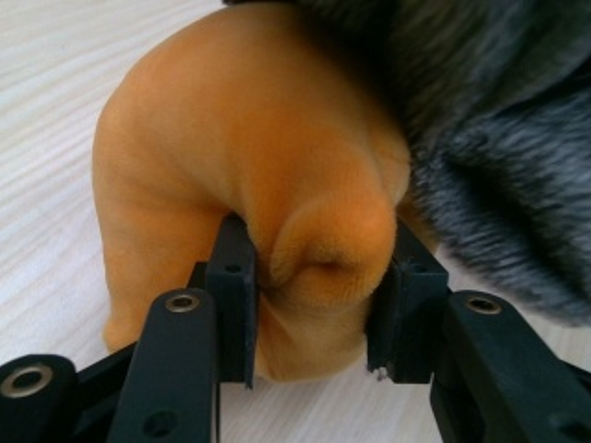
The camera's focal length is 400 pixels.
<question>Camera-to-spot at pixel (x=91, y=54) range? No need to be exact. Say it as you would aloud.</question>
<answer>twenty-five centimetres</answer>
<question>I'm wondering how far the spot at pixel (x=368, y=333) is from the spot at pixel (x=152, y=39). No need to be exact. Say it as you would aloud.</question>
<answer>twenty-six centimetres</answer>
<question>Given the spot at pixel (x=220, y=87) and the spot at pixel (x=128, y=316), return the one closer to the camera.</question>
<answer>the spot at pixel (x=220, y=87)</answer>
